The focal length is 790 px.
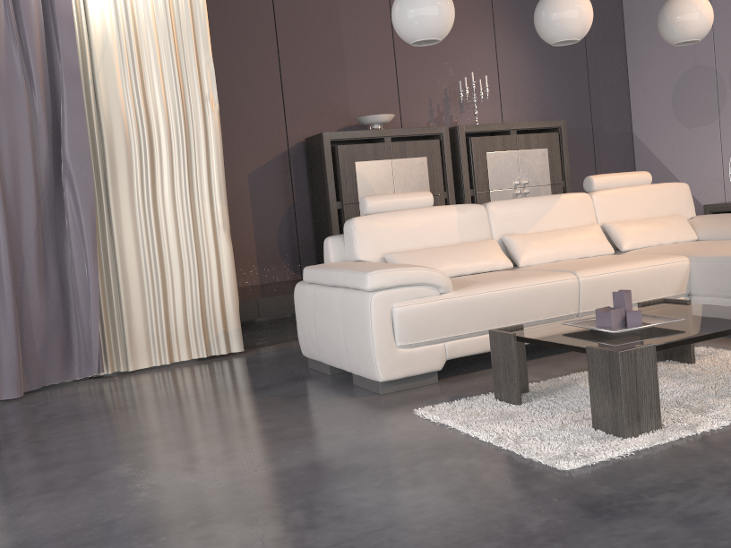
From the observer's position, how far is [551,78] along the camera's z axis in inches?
279

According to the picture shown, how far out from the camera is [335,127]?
6222 mm

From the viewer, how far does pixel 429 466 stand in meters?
2.40

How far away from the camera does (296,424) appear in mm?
3025

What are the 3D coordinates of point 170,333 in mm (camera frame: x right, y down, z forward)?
(-1123, 343, 4594)

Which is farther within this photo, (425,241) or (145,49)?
(145,49)

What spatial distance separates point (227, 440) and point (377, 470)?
2.39 feet

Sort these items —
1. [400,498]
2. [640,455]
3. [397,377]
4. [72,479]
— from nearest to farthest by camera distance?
[400,498], [640,455], [72,479], [397,377]

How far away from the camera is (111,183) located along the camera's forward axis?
4398mm

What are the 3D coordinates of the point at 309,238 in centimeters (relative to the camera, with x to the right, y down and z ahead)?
(-43, -28, 616)

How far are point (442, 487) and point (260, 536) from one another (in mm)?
526

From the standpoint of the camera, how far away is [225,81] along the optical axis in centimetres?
584

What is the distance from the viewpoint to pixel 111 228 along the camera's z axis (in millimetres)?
4410

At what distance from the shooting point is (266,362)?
14.5ft

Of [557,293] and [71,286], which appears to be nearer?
[557,293]

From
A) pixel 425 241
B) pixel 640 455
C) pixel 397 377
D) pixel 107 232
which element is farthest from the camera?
pixel 107 232

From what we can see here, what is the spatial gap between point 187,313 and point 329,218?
5.14ft

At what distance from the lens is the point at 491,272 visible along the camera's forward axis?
4.07 meters

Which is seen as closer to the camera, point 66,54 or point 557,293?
point 557,293

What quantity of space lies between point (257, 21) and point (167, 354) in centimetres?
274

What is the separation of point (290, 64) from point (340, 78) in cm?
42

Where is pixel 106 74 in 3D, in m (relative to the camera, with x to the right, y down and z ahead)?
(-1.43, -1.10, 4.38)

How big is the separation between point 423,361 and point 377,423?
1.78 feet
